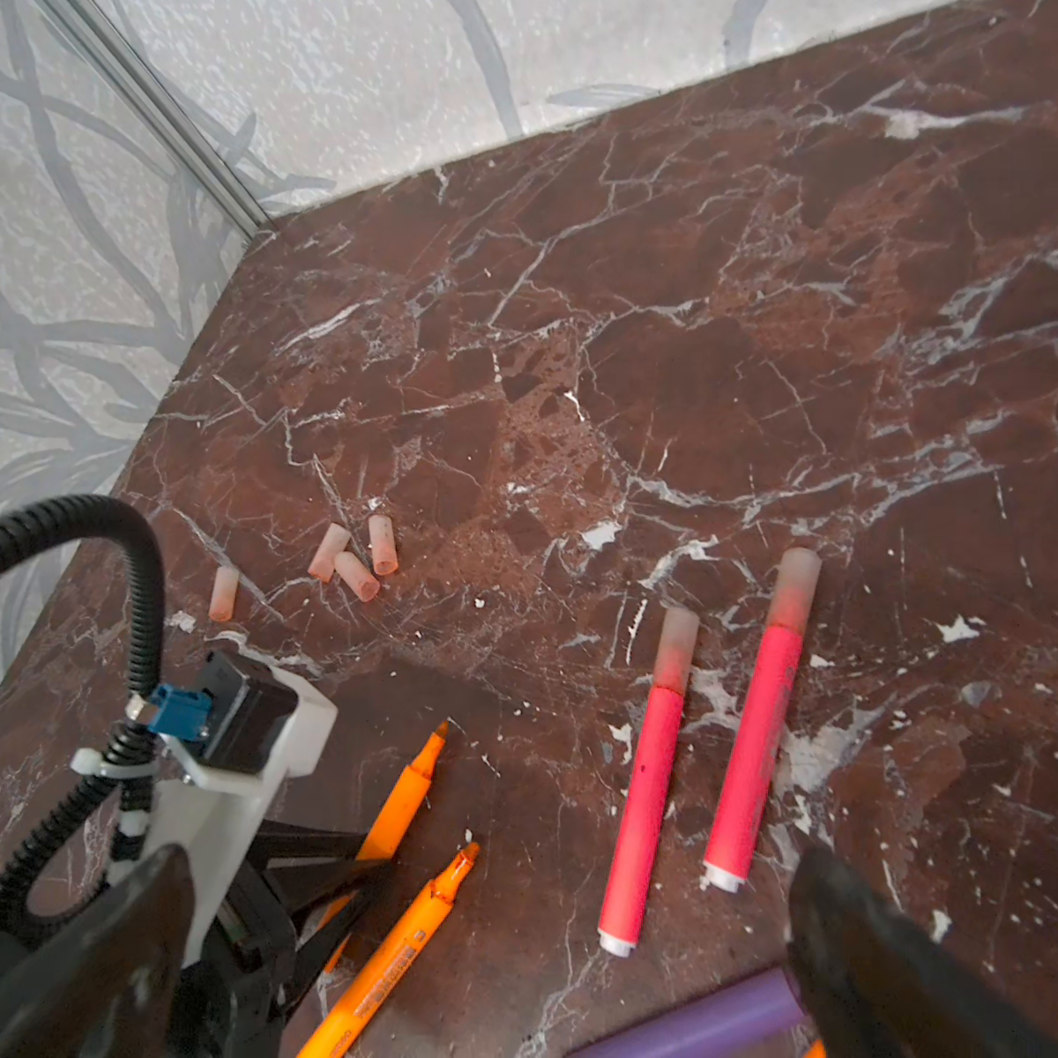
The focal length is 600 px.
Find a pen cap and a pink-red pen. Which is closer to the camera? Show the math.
Pen cap: at (796, 575), depth ≈ 26.0 cm
Pink-red pen: at (731, 846), depth ≈ 22.7 cm
Depths: 22.7 < 26.0
Closer to the camera: pink-red pen
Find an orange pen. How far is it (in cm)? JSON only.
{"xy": [402, 960], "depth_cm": 26.7}
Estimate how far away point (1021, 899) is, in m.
0.195
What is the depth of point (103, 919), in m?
0.075
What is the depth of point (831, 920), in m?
0.081
